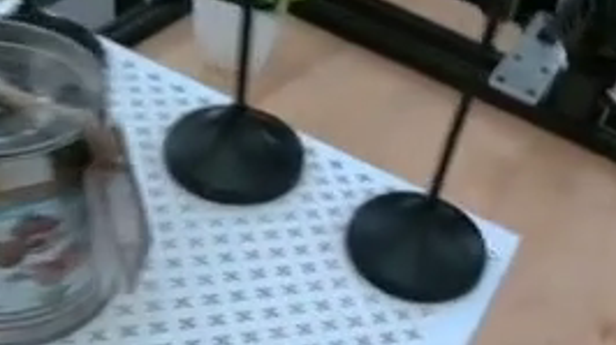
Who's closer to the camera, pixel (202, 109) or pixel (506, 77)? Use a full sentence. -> Of pixel (202, 109) and pixel (506, 77), the lower depth value goes to pixel (202, 109).
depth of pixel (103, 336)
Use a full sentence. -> The camera sees pixel (103, 336) at a depth of 299mm.
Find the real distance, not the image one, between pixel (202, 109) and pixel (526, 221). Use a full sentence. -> The direct distance between pixel (202, 109) and pixel (526, 221) works out to 316mm.
